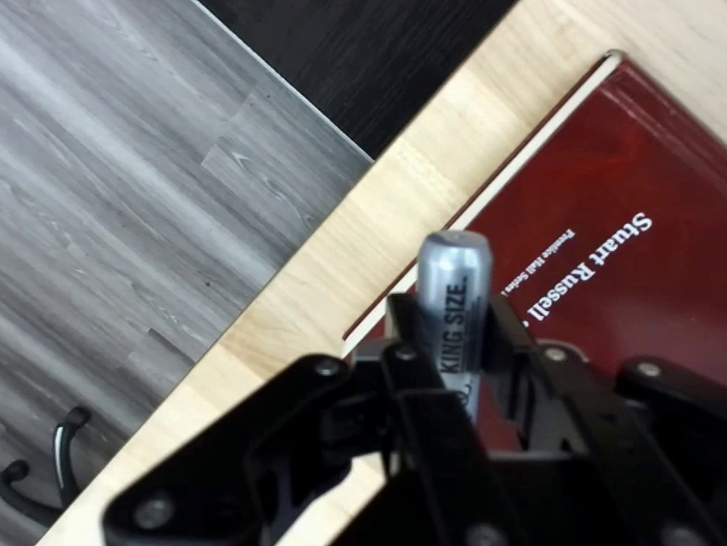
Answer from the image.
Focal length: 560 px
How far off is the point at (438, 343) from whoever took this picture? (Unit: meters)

The depth is 0.162 meters.

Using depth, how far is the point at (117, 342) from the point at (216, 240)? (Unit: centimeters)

Looks like 44.6 centimeters.

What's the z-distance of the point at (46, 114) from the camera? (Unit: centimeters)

That's 124.2 centimeters.

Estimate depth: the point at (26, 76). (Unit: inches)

The camera is 47.8 inches from the point at (26, 76).

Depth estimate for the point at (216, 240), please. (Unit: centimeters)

130.0 centimeters.

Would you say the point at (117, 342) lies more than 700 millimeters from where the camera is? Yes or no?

yes

